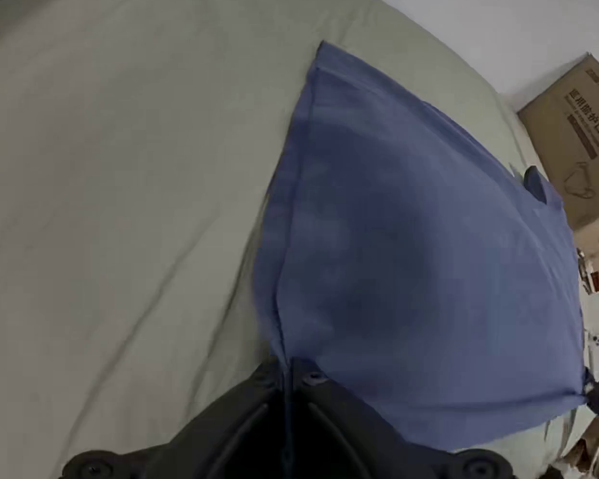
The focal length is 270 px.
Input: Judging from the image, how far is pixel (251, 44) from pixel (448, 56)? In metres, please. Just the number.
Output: 0.713
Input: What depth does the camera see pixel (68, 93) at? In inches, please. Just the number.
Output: 5.0
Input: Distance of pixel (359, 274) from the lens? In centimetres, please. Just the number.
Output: 16.5
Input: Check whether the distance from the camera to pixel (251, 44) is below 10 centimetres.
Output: no
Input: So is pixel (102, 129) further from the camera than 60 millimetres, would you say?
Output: yes
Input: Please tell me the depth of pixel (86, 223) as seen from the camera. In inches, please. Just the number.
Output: 4.3
